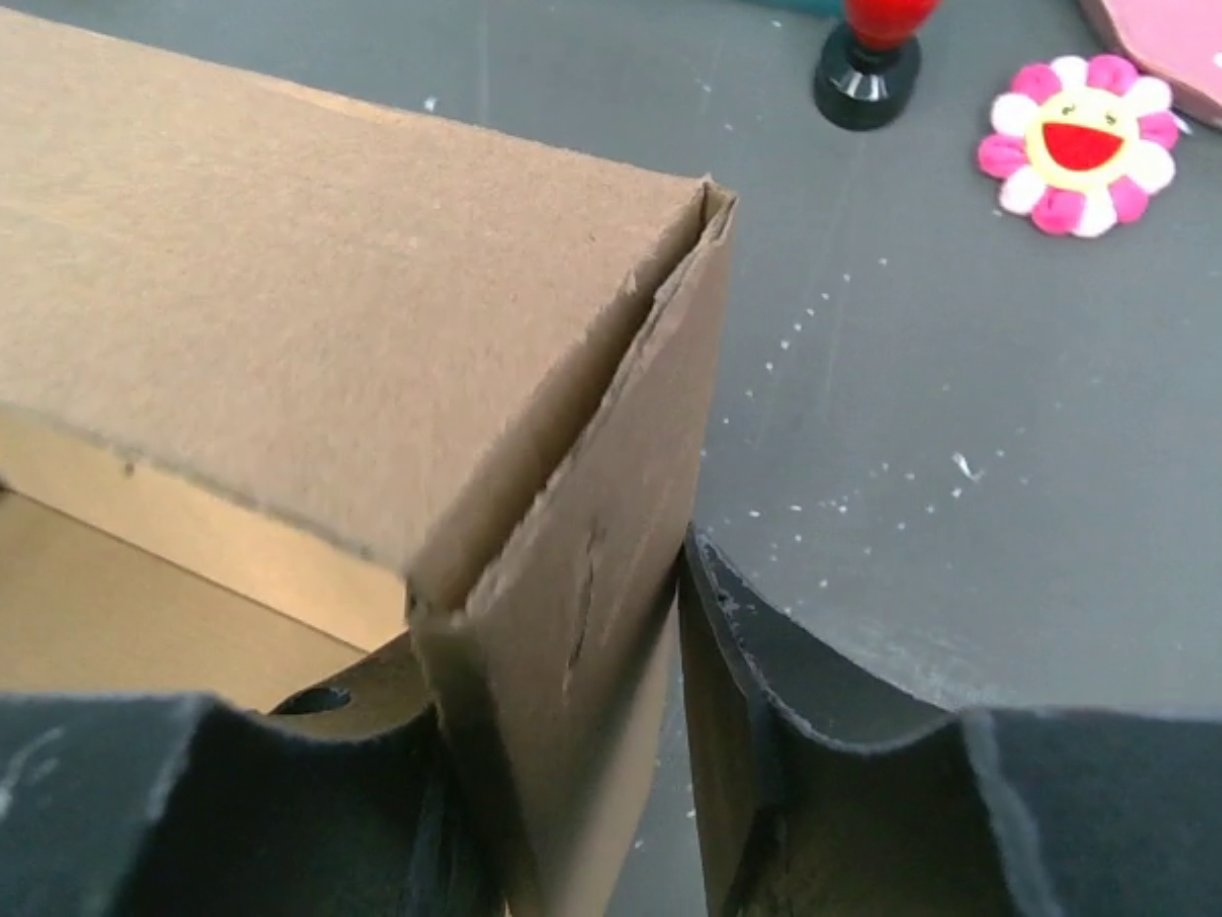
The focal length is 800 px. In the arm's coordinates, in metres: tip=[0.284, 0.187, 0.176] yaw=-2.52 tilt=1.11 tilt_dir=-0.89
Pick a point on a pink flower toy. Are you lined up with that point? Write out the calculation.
Pink flower toy: pixel (1077, 148)
Going straight down, the gripper lands at: (615, 545)
Offset right in the picture ≈ 0.161 m
Offset up in the picture ≈ 0.164 m
Picture right, in the arm's axes = (cos(yaw), sin(yaw)) = (cos(-2.52), sin(-2.52)) = (-0.813, -0.582)
Picture up, in the arm's axes = (-sin(yaw), cos(yaw)) = (0.582, -0.813)
Move = offset right · picture right + offset up · picture up = 0.161 · (-0.813, -0.582) + 0.164 · (0.582, -0.813) = (-0.035, -0.227) m
New position = tip + move = (0.284, 0.187) + (-0.035, -0.227) = (0.249, -0.040) m
Distance to move = √((-0.035)² + (-0.227)²) = 0.230 m
Lined up (within 0.02 m)? 0.230 ≥ 0.02, so no
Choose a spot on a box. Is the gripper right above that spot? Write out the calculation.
Box: pixel (348, 375)
Going straight down, the gripper lands at: (615, 545)
Offset right in the picture ≈ -0.015 m
Offset up in the picture ≈ 0.007 m
Picture right, in the arm's axes = (cos(yaw), sin(yaw)) = (cos(-2.52), sin(-2.52)) = (-0.813, -0.582)
Picture up, in the arm's axes = (-sin(yaw), cos(yaw)) = (0.582, -0.813)
Move = offset right · picture right + offset up · picture up = -0.015 · (-0.813, -0.582) + 0.007 · (0.582, -0.813) = (0.016, 0.003) m
New position = tip + move = (0.284, 0.187) + (0.016, 0.003) = (0.300, 0.190) m
Distance to move = √(0.016² + 0.003²) = 0.016 m
Lined up (within 0.02 m)? 0.016 < 0.02, so yes
